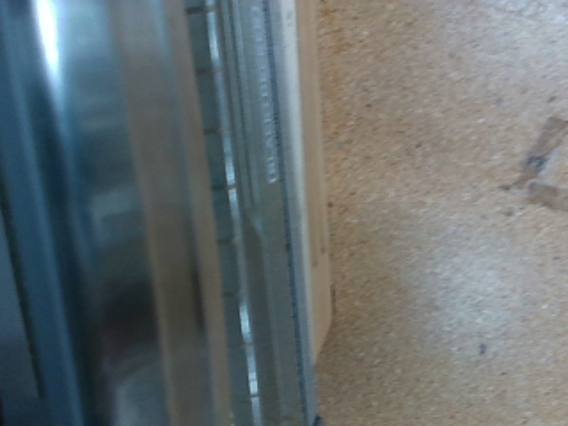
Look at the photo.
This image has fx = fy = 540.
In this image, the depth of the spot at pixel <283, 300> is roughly twenty-three centimetres.
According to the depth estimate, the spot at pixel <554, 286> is twenty-nine centimetres from the camera.
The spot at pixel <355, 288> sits thirty-one centimetres from the camera.
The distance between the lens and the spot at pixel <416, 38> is twenty-eight centimetres.
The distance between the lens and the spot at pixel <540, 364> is thirty centimetres.
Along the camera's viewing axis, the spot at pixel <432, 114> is twenty-nine centimetres out.
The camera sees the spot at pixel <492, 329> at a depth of thirty centimetres.
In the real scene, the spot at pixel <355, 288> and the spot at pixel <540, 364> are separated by eleven centimetres, point to point.
